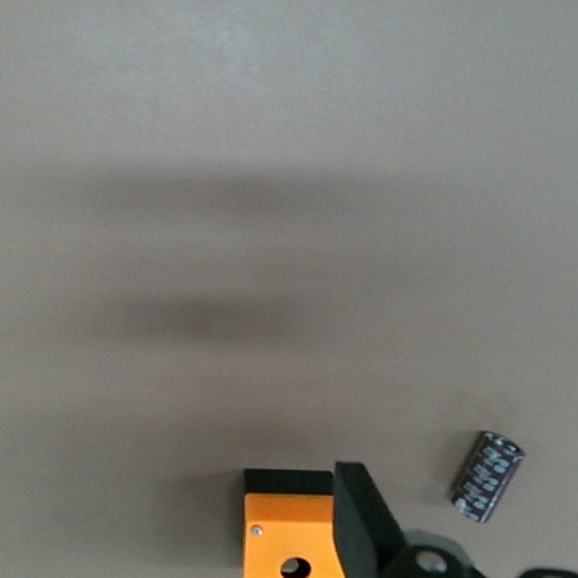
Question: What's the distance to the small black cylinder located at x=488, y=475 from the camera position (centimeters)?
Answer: approximately 43.1 cm

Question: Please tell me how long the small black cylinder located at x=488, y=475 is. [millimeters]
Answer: approximately 66 mm

